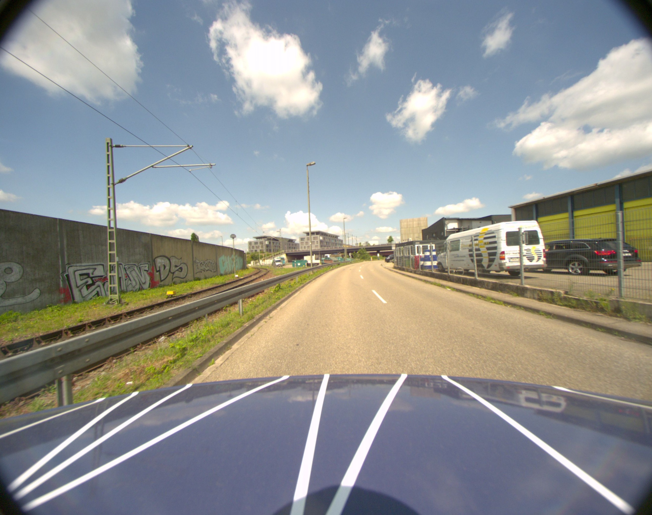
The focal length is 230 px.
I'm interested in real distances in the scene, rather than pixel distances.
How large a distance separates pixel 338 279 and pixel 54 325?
1389 cm

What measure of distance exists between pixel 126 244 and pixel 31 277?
17.1ft

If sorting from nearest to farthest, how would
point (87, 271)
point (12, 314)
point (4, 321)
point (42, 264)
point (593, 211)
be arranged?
point (4, 321), point (12, 314), point (42, 264), point (87, 271), point (593, 211)

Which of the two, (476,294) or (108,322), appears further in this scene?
(476,294)

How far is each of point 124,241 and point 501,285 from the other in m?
20.3

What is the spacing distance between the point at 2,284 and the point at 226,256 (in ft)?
76.4

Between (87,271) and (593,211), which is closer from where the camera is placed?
(87,271)

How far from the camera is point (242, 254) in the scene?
140 feet

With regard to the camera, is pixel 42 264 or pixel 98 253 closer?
pixel 42 264

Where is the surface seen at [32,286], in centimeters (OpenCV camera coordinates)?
(-1202, 109, 932)

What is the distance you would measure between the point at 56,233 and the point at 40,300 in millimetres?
2959

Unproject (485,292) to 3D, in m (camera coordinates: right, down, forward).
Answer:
(6.33, 1.29, 9.15)

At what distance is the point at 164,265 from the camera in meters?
17.9

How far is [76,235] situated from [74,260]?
1.25 metres

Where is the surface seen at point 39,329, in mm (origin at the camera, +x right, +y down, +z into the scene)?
(-9360, 2261, 7458)

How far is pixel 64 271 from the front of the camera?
10.5 m

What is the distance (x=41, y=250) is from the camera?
9.71 meters

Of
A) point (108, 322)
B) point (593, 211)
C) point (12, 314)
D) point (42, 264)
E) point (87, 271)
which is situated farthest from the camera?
point (593, 211)

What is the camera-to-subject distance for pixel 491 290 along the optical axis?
887 centimetres

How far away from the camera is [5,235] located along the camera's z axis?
8589 millimetres

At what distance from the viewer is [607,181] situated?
57.5 feet

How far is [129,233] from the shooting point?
14.5 m

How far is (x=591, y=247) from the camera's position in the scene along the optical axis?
17.7 ft
